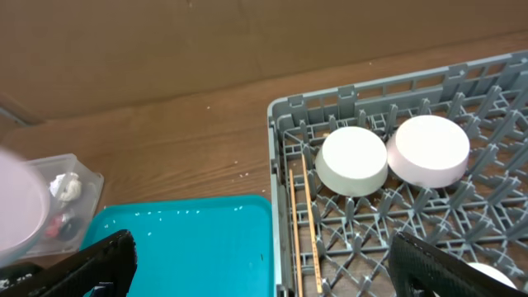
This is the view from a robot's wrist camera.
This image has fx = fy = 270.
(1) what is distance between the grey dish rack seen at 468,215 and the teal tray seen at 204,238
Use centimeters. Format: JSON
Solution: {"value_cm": 43.8}
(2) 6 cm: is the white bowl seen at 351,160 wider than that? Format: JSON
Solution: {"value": true}
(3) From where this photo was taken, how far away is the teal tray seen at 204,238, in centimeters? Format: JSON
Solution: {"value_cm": 50.4}
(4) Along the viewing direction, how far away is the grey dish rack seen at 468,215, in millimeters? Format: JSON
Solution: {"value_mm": 399}
